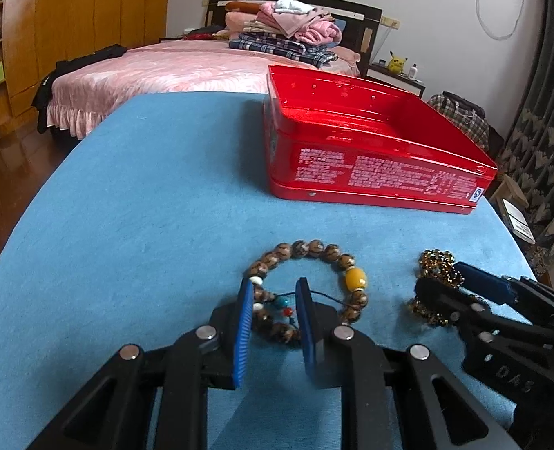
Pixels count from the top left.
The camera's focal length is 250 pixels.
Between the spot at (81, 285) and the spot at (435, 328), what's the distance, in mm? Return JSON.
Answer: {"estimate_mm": 230}
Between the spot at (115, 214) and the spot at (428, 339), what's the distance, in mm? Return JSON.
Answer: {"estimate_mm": 238}
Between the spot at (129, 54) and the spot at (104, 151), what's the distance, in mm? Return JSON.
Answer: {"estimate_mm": 1630}
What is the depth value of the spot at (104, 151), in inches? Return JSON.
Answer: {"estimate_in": 8.9}
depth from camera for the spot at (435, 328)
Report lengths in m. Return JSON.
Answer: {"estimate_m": 0.131}
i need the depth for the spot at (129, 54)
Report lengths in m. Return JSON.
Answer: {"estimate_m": 1.174}
